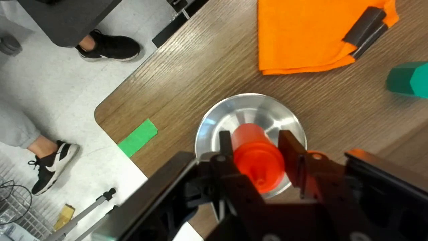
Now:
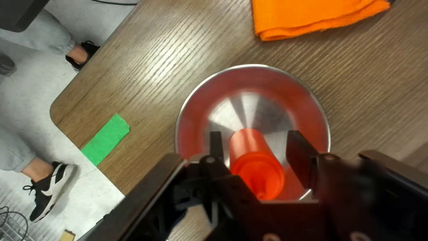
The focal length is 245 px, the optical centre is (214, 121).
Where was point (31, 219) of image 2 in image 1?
[33, 192]
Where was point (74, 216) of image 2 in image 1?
[75, 191]
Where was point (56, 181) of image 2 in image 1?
[60, 158]
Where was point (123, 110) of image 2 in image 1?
[153, 117]
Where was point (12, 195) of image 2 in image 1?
[14, 170]
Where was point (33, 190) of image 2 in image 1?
[37, 166]
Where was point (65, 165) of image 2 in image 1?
[69, 144]
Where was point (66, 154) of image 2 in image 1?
[68, 134]
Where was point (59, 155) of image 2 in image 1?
[62, 135]
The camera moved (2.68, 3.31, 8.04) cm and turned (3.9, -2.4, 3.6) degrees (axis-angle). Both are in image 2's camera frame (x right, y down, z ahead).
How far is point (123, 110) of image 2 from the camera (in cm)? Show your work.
In image 1: (153, 117)
Lens distortion: small
Without the rotation = (153, 117) rotated by (-3.9, 2.4, -3.6) degrees = (164, 137)
Shift in x = 164 - 123 = 41 px
Pixels from centre = 164 - 214 = -50 px
Depth = (focal length * move right - pixels from centre * move ahead) / shift = (245 * 2.68 - (-50) * 8.04) / 41 = (656.6 - (-402)) / 41 = 1058.6 / 41 = 25.8 cm
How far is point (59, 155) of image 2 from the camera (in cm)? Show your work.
In image 1: (62, 135)
Lens distortion: small
Without the rotation = (62, 135) rotated by (-3.9, 2.4, -3.6) degrees = (76, 160)
Shift in x = 76 - 59 = 17 px
Pixels from centre = 76 - 214 = -138 px
Depth = (focal length * move right - pixels from centre * move ahead) / shift = (245 * 2.68 - (-138) * 8.04) / 17 = (656.6 - (-1109.52)) / 17 = 1766.12 / 17 = 103.9 cm
